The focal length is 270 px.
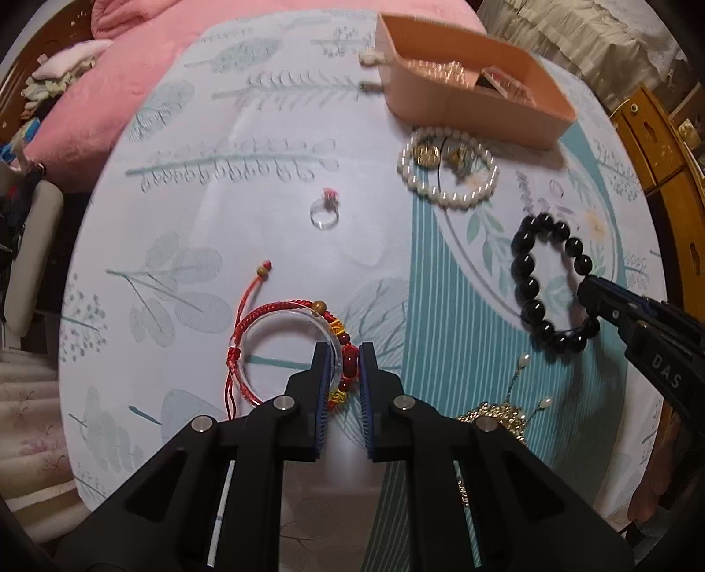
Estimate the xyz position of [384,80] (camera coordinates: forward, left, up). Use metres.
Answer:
(0.181, -0.032, 0.164)

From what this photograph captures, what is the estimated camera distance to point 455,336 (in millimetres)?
149

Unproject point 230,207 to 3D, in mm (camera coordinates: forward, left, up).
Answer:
(167, 78, 47)

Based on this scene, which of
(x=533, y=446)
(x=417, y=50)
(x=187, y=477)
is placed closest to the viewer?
(x=187, y=477)

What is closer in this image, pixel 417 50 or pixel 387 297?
pixel 387 297

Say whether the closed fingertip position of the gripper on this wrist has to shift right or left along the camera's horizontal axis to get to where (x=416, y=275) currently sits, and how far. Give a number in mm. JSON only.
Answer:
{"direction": "right", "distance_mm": 42}

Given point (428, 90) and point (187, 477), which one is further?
point (428, 90)

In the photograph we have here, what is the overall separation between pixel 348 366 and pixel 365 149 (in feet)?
0.477

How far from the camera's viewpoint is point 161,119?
19.4 cm

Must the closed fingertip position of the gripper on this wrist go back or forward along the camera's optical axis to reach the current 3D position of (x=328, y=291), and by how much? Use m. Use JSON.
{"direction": "forward", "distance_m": 0.024}

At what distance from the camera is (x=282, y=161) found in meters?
0.176

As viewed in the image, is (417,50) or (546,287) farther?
(417,50)

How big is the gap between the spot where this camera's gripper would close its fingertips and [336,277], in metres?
0.044

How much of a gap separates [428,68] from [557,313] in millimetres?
256

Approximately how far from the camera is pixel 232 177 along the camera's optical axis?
17.3 cm

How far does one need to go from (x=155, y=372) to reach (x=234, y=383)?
65 mm

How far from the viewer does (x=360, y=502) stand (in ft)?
0.406

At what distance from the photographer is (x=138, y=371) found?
5.49 inches

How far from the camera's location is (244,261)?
0.158 m

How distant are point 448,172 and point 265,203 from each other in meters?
0.130

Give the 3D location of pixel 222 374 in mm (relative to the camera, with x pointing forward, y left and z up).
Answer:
(142, 73, -58)

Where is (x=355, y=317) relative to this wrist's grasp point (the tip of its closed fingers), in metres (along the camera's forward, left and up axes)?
(0.021, -0.006, 0.012)

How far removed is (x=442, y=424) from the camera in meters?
0.068

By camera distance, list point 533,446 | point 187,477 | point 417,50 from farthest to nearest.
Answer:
point 417,50, point 533,446, point 187,477

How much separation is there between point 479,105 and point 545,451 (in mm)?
261

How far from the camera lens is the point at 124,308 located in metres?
0.150

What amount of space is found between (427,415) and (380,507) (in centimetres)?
11.3
